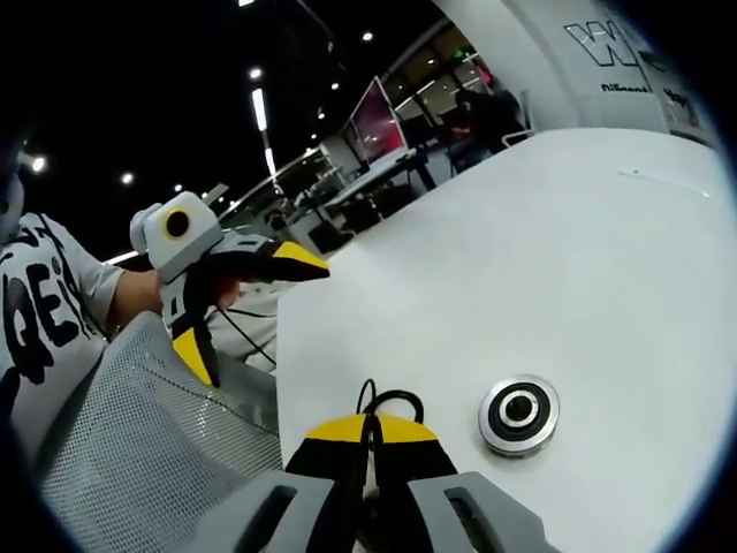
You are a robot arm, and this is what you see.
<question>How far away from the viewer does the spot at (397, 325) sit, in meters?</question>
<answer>0.23 meters</answer>
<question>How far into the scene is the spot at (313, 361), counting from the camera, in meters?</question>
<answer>0.25 meters</answer>
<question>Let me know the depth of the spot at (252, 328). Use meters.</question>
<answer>0.74 meters</answer>
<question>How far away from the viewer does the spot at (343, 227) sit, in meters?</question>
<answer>3.51 meters</answer>
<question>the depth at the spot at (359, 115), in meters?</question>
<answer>0.66 meters</answer>
